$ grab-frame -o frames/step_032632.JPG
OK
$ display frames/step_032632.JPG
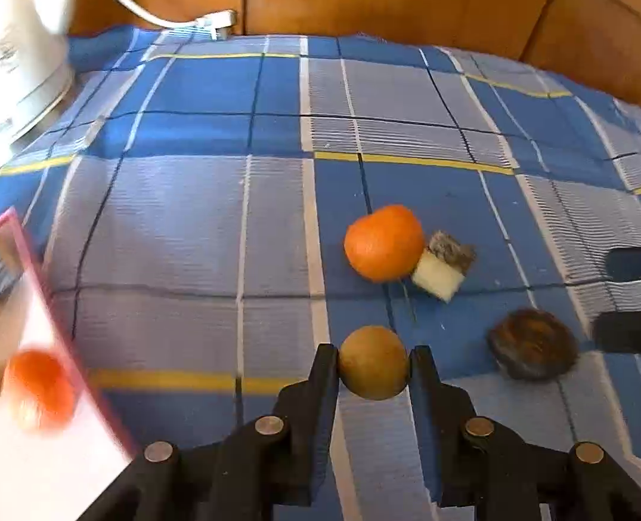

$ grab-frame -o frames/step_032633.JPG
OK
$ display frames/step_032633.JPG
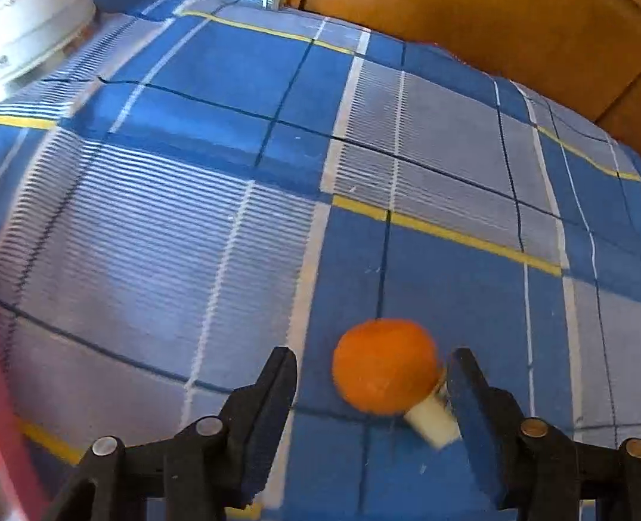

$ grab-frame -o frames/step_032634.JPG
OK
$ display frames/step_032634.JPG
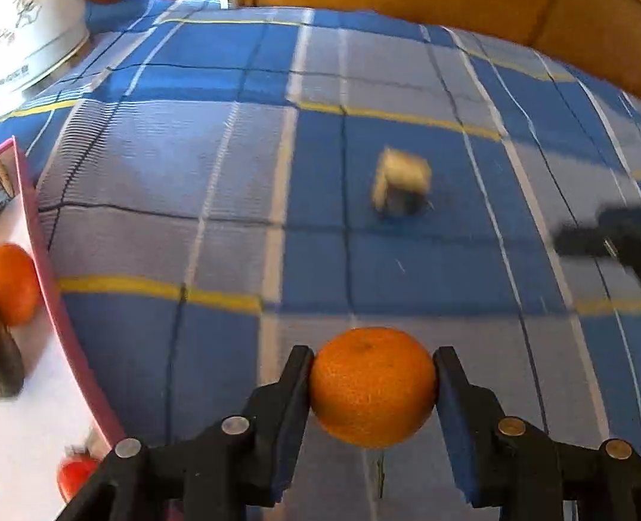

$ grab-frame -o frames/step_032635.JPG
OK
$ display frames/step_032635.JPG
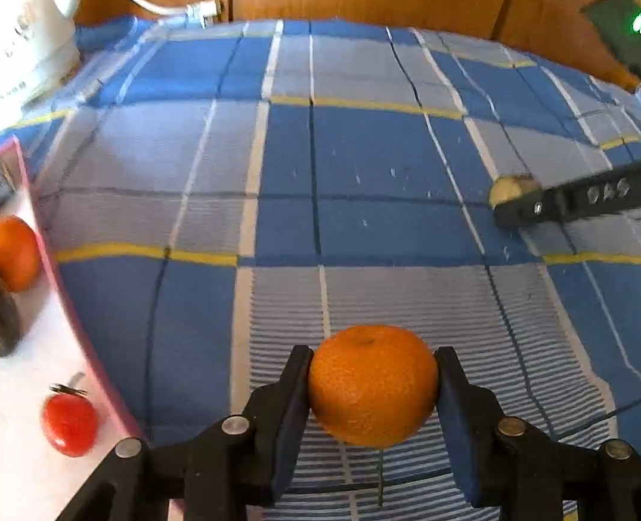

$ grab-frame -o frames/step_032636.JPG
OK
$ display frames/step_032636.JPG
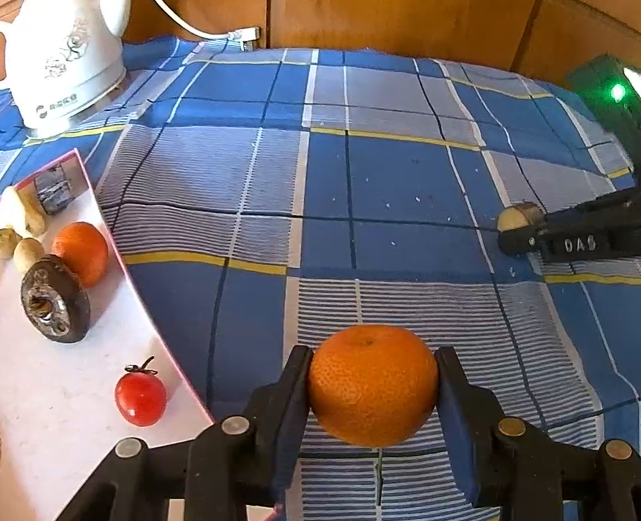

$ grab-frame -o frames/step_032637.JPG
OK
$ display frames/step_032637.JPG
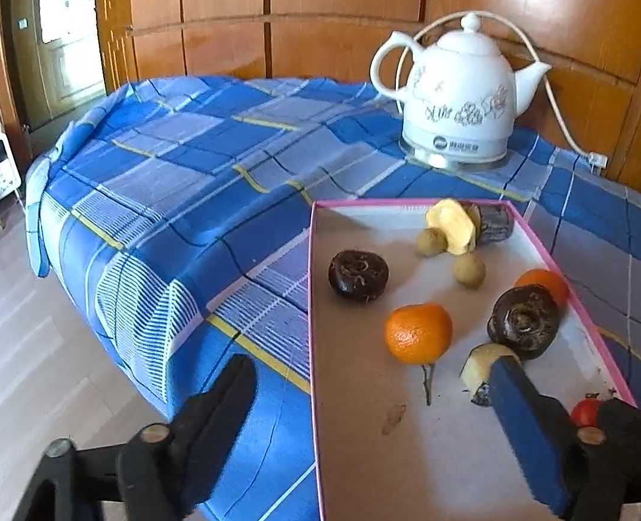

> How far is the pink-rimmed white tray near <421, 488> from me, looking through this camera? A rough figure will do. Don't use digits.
One hundred sixty-one millimetres
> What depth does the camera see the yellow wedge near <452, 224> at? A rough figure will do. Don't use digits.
Two hundred ninety-two millimetres
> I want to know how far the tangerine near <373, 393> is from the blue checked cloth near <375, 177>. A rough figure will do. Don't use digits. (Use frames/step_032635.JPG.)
One hundred sixty-four millimetres
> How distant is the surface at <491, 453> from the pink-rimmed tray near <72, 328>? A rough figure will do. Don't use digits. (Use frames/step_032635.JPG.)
One hundred forty-six millimetres
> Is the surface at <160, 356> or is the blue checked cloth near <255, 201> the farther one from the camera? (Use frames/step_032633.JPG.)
The blue checked cloth near <255, 201>
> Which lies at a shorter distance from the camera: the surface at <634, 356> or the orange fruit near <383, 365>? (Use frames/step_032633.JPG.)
The orange fruit near <383, 365>
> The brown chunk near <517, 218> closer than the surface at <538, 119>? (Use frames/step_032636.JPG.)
Yes
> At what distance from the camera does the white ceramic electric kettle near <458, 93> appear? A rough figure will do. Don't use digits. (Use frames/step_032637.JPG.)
Three hundred seventy-three millimetres
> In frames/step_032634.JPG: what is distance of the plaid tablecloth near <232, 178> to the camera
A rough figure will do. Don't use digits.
Two hundred seven millimetres
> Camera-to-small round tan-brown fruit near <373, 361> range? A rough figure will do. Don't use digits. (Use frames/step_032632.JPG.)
One hundred eight millimetres
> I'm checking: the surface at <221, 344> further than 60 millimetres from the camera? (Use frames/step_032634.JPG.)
Yes
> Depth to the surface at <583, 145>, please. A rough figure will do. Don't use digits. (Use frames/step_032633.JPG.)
Three hundred five millimetres
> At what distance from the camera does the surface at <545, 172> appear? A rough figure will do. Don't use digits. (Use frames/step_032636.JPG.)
Three hundred twelve millimetres
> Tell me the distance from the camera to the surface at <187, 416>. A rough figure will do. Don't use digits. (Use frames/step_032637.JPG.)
Eighty-two millimetres
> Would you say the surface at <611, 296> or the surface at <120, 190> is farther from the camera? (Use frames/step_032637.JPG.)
The surface at <120, 190>
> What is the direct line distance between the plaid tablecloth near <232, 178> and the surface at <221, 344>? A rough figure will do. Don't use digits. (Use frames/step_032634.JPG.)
One hundred one millimetres
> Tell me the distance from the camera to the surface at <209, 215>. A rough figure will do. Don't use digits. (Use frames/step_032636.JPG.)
Two hundred forty-six millimetres
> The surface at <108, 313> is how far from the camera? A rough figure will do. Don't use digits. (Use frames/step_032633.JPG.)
One hundred forty-two millimetres
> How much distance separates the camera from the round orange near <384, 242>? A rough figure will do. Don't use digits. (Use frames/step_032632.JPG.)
One hundred seventy-six millimetres
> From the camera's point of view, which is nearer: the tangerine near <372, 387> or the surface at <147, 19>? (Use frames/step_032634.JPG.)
The tangerine near <372, 387>
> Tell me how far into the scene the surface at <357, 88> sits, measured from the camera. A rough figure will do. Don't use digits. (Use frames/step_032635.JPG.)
Two hundred ninety-eight millimetres
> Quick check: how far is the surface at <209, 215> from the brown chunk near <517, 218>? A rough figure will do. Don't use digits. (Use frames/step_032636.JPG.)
Two hundred eighteen millimetres
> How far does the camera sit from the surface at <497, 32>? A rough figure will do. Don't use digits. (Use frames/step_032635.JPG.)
Four hundred thirty-four millimetres
